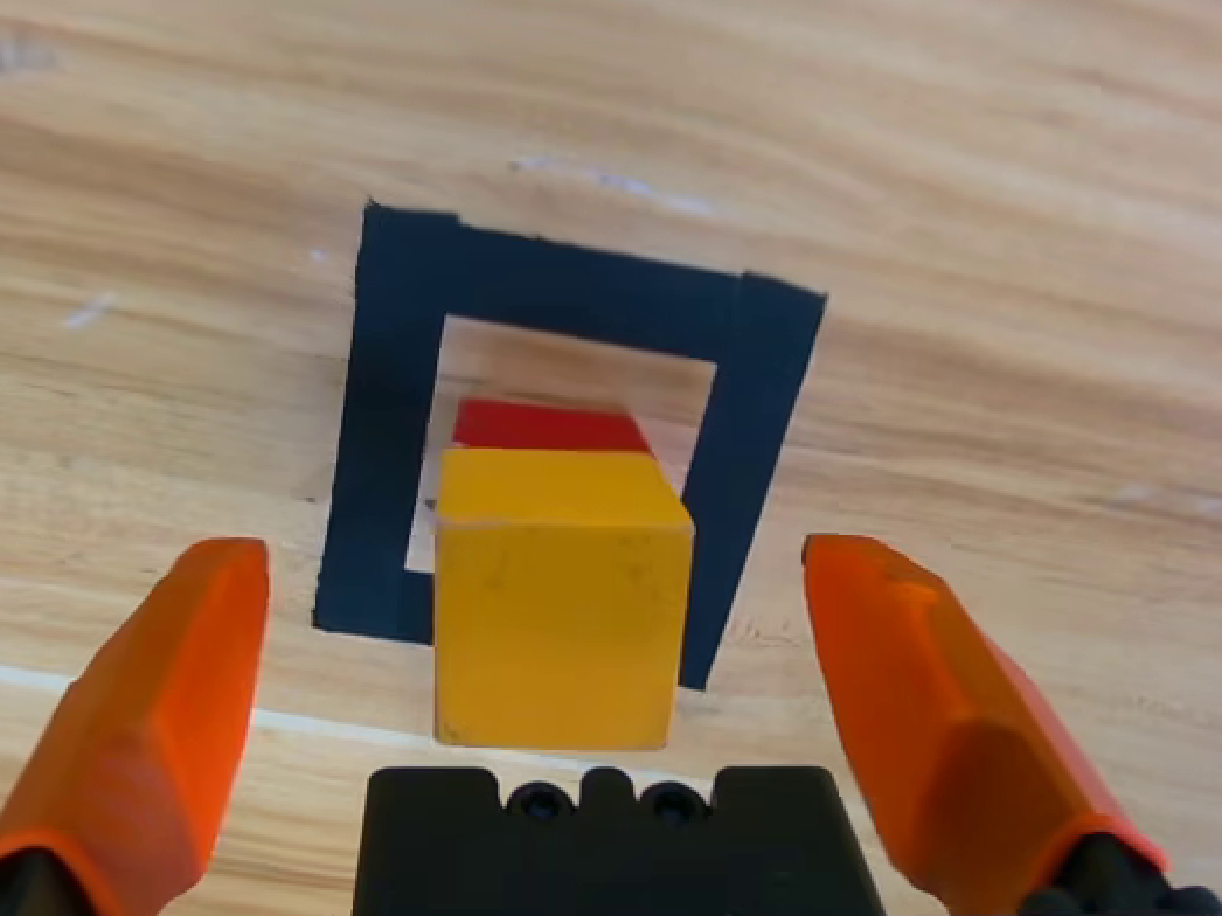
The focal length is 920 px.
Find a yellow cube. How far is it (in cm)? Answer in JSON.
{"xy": [561, 545], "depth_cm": 13.8}
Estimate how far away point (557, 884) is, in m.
0.072
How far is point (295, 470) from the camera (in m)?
0.217
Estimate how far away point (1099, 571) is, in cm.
22.4
